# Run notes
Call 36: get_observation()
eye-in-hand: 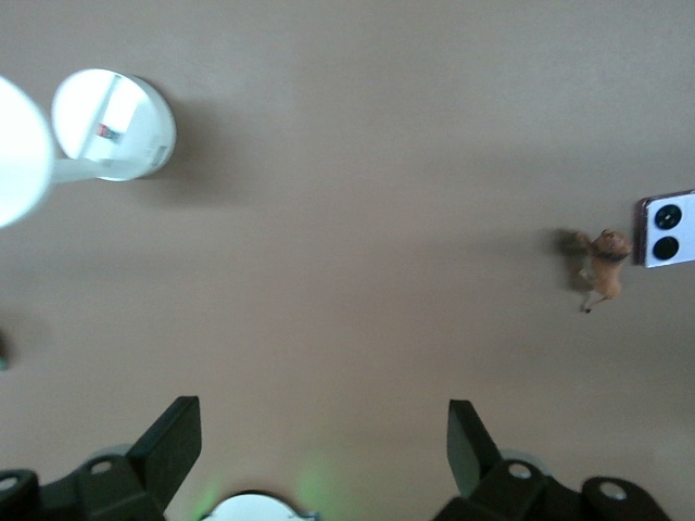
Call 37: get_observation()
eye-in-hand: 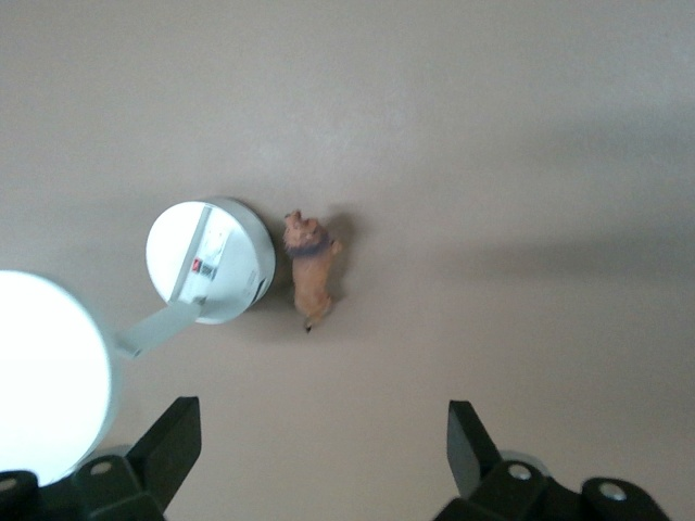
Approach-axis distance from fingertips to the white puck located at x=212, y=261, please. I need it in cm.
24.1 centimeters
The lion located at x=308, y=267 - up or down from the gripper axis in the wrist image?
up
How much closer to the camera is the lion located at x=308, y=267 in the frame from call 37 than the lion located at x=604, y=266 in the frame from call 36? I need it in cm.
15.0 centimeters
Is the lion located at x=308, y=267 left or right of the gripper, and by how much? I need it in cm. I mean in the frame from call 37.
left 2.4 centimeters
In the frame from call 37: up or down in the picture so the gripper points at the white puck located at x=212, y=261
up
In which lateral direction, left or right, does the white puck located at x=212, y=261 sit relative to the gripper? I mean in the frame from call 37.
left
